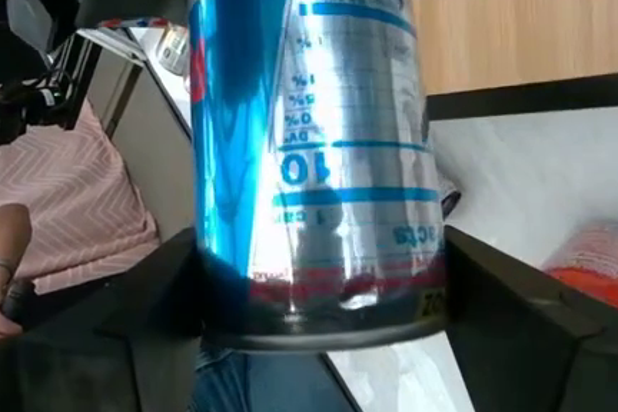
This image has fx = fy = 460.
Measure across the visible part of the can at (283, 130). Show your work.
True span: about 4.4 cm
Edge pixels: (193, 133), (421, 126)
Apparent span = sqrt((421 - 193)^2 + (133 - 126)^2) = 228 px
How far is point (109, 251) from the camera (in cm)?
257.3
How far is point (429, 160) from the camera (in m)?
0.090
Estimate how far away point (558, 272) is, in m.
0.232
